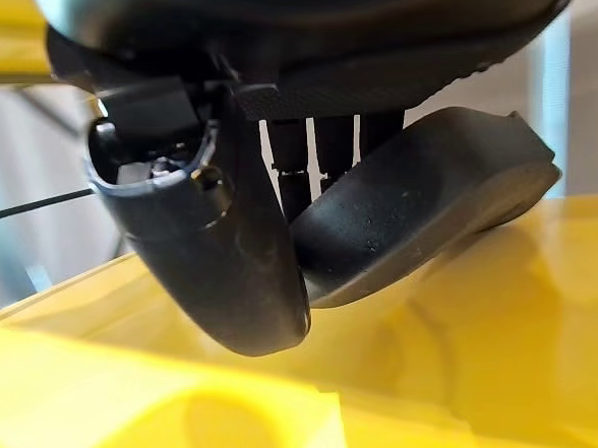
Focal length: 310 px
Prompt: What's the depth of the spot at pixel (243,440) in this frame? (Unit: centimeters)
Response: 13.7 centimeters

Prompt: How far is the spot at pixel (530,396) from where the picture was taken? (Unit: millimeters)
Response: 138 millimeters

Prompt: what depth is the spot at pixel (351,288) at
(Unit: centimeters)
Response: 9.9 centimeters

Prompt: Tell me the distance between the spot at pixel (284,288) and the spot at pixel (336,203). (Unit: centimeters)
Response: 3.5 centimeters

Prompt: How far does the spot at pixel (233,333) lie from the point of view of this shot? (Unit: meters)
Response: 0.080 meters

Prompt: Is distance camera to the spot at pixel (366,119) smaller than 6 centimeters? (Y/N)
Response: N

